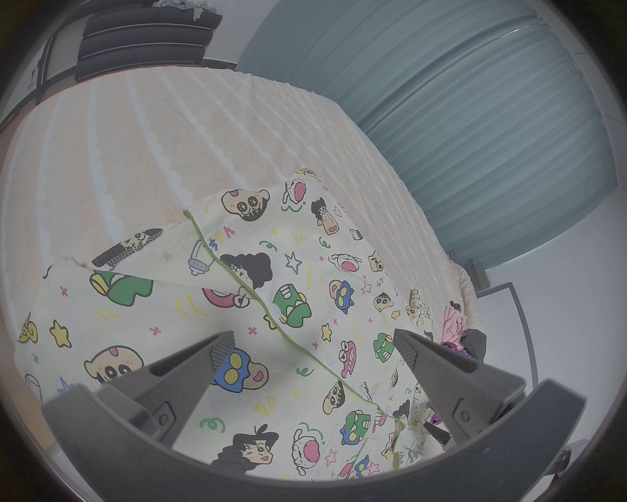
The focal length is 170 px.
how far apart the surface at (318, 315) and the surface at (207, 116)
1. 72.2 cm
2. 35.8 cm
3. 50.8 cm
2.
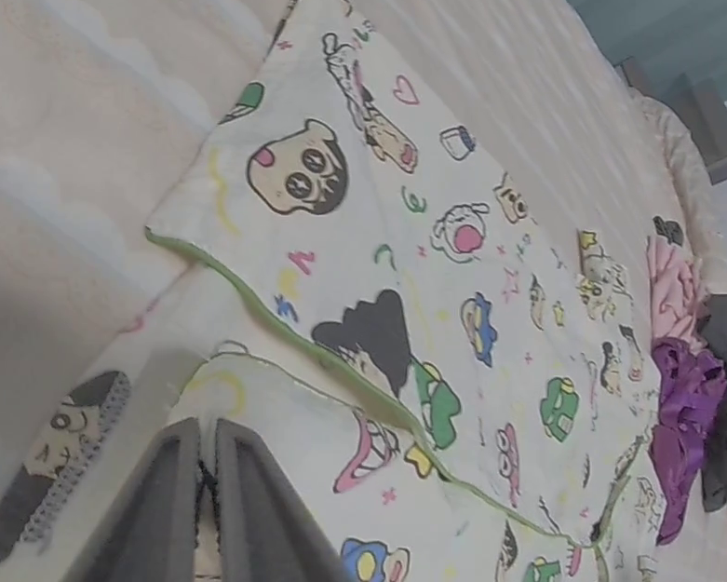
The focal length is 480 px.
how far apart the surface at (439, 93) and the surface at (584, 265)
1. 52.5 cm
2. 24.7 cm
2.
